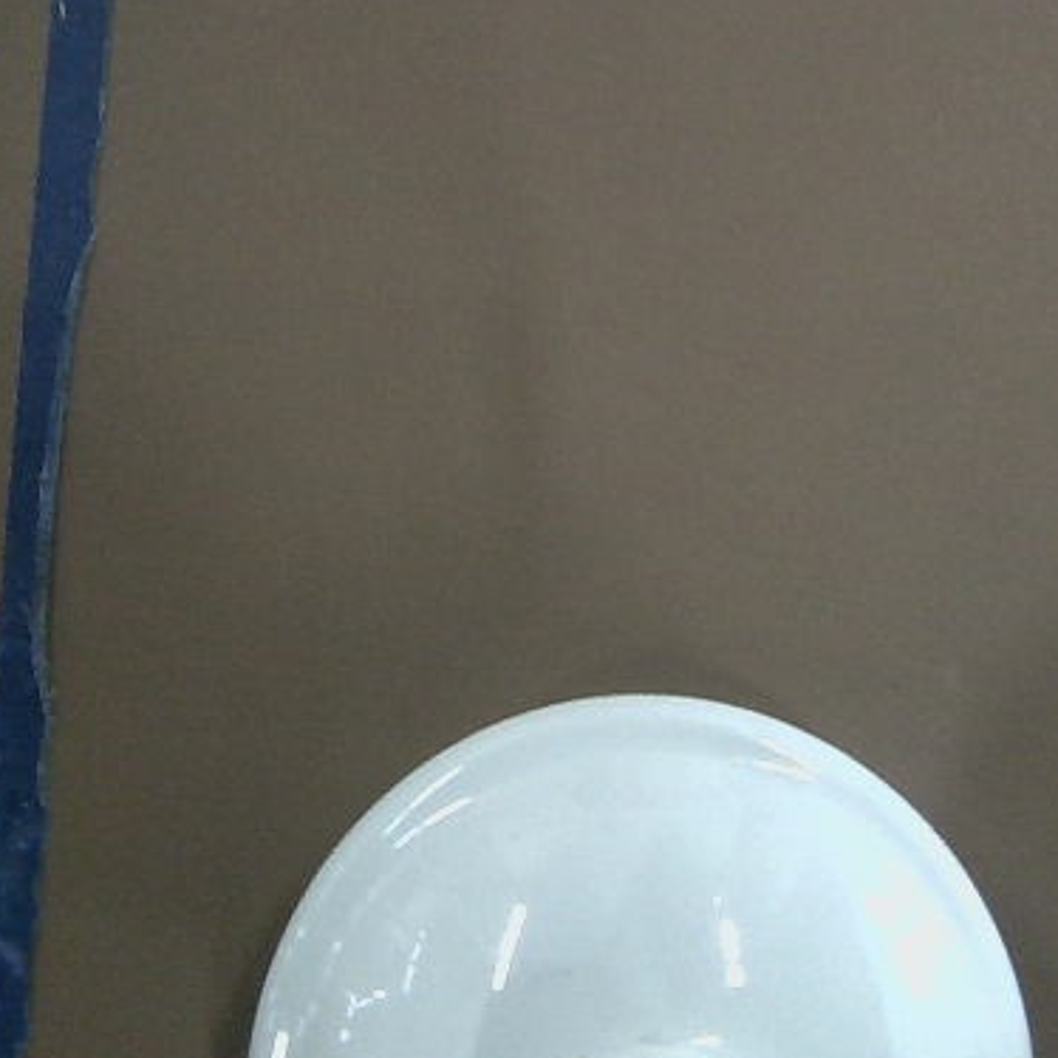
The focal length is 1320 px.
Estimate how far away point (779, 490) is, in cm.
20.2
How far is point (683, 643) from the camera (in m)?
0.199
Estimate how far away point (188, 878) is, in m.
0.194
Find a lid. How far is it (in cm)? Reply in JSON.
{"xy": [635, 900], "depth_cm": 19.2}
